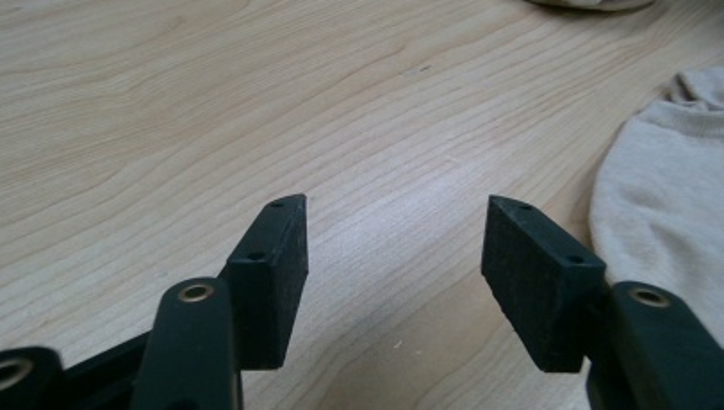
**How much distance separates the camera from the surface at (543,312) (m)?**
About 0.075 m.

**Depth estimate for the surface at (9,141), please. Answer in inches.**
About 6.5 in.

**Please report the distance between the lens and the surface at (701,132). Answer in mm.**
About 179 mm.

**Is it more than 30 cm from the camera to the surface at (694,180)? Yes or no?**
No.

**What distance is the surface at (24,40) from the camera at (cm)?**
About 20.3 cm.

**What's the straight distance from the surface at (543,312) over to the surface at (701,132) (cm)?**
About 16.9 cm.

